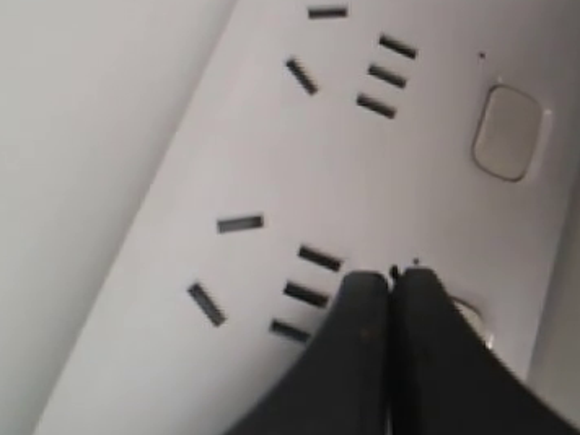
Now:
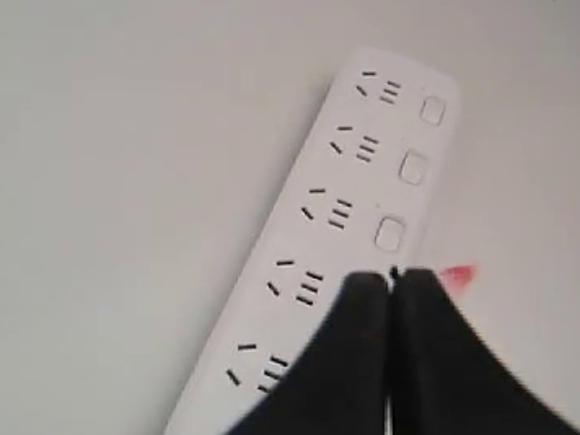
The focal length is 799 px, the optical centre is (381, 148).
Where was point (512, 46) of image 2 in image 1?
out of view
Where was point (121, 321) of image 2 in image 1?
out of view
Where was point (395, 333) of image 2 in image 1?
on the gripper
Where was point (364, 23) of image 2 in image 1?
out of view
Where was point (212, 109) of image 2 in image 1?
out of view
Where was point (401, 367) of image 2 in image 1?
on the gripper
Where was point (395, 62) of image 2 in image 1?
out of view
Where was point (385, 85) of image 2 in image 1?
out of view
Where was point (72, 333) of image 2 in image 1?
out of view
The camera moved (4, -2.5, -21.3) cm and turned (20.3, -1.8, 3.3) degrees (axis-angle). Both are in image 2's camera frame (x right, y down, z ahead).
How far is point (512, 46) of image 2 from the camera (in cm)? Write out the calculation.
Match in image 1: out of view, so can't triangulate
Depth by eye: about 56.8 cm
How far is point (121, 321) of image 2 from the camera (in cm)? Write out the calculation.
Match in image 1: out of view, so can't triangulate
Depth by eye: about 37.6 cm
